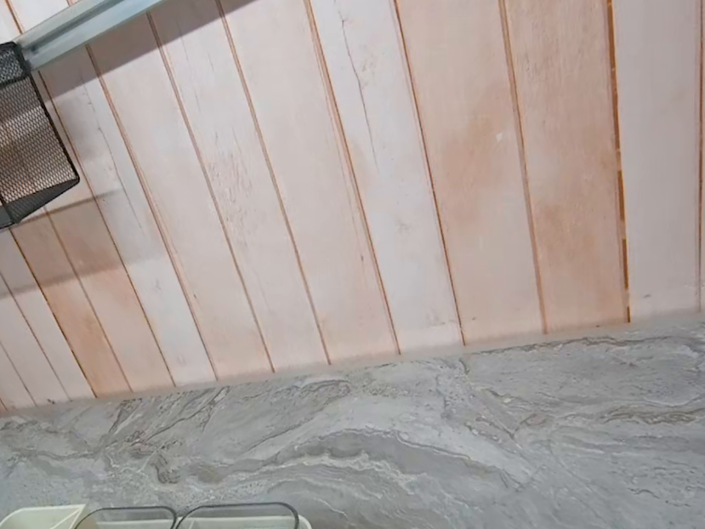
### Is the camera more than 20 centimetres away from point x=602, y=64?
Yes.

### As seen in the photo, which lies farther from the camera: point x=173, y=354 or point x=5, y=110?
Point x=173, y=354.

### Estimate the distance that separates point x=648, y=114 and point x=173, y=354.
~52.5 centimetres.

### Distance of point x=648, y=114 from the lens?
~50.8 centimetres.

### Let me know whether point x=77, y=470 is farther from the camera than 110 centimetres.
No.

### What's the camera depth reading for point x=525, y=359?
~53.7 centimetres.

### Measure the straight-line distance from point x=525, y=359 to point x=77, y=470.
~47.9 centimetres.

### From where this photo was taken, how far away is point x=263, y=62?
~54.4 centimetres.

